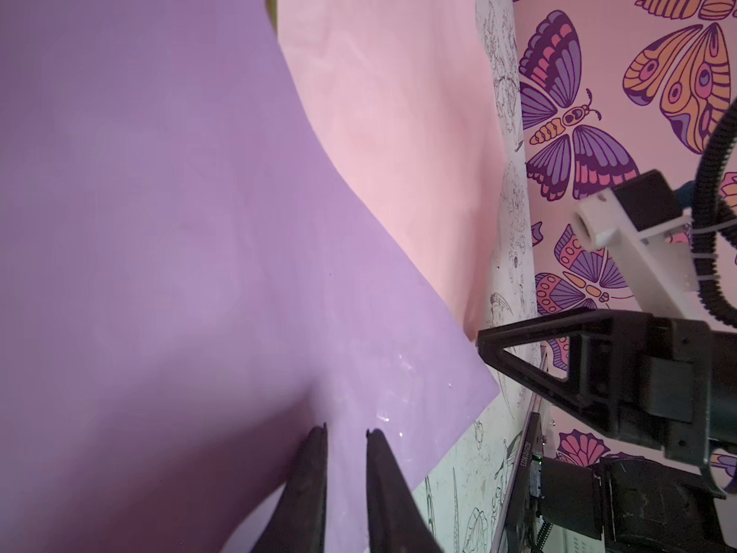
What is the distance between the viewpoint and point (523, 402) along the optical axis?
1.401ft

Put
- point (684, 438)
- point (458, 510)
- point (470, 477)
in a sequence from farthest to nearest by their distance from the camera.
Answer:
1. point (470, 477)
2. point (458, 510)
3. point (684, 438)

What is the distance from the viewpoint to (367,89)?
129 mm

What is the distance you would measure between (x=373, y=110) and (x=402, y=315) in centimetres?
8.4

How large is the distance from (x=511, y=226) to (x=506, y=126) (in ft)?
0.422

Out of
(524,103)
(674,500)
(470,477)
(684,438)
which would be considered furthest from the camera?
(524,103)

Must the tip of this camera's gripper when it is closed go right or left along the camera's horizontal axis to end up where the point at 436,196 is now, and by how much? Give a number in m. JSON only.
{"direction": "right", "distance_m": 0.048}

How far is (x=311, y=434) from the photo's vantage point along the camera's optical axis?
87 millimetres

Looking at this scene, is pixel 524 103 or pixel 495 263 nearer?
pixel 495 263

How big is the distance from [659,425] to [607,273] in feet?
1.619

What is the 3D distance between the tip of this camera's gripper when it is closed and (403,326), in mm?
61

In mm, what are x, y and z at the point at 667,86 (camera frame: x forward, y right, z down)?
(495, 445, -266)

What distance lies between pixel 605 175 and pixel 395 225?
579 millimetres

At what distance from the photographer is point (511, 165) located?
0.443 m

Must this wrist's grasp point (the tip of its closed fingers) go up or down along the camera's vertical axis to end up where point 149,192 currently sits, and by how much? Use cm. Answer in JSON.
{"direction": "up", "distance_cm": 6.4}

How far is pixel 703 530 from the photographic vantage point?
292 mm

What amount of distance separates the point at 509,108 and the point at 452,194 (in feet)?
1.031

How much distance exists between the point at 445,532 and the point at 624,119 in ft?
2.037

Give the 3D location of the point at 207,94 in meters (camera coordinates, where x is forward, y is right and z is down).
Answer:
(0.065, -0.035, -0.037)

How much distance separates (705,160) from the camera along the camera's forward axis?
179mm

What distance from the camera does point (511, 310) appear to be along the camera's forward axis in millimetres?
395

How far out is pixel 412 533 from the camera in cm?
6.0

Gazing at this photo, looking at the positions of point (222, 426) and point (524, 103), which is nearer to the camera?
point (222, 426)

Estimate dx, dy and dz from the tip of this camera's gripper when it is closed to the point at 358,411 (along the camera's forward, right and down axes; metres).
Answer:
(0.026, 0.003, 0.000)

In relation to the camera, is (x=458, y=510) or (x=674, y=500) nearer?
(x=458, y=510)

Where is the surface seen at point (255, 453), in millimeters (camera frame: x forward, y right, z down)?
(84, -31, 46)

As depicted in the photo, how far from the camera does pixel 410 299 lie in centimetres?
15.0
